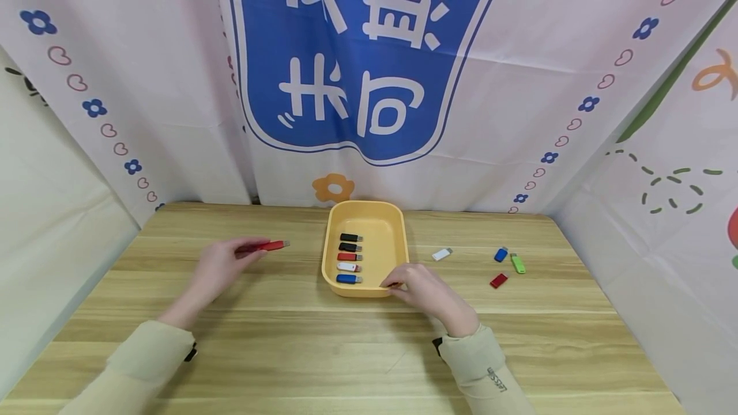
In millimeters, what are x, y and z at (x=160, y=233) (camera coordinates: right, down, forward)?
(-472, 62, 602)

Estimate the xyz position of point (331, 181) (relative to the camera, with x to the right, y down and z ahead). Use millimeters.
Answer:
(-108, -70, 645)

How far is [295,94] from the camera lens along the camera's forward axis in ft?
1.568

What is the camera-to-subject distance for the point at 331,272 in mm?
562

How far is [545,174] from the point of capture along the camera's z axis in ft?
2.214

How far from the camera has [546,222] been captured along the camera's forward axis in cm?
75.0

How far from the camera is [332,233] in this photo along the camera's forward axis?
63.5cm

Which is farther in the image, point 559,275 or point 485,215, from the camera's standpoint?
point 485,215

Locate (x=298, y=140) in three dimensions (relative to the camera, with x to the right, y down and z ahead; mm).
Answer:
(-159, -149, 554)

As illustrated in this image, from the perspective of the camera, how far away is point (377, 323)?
1.640 feet

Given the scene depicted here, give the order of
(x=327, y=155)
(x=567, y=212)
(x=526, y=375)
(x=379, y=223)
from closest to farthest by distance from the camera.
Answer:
(x=526, y=375), (x=327, y=155), (x=379, y=223), (x=567, y=212)

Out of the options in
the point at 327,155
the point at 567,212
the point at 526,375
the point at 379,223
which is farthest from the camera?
the point at 567,212

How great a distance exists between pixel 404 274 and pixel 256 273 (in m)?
0.306

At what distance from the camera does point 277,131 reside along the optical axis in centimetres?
53.2

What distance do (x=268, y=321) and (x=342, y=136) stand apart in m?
0.411

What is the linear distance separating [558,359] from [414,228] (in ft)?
1.258

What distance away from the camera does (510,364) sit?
471 millimetres

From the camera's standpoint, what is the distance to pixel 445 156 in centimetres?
62.0

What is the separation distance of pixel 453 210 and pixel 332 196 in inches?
12.97

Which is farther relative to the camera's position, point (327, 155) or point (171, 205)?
point (171, 205)

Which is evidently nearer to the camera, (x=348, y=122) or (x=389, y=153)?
(x=348, y=122)

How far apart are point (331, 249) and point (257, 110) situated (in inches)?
13.23

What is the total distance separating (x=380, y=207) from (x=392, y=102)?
26.2 cm
